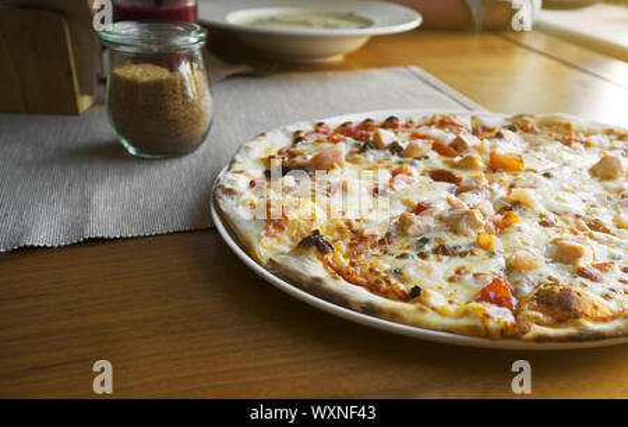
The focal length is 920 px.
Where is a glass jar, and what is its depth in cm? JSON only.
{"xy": [158, 87], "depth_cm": 57.5}
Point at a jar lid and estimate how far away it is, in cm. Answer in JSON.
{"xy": [154, 36], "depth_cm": 60.4}
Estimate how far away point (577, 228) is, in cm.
50.1
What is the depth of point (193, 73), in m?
0.591
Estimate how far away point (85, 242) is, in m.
0.506
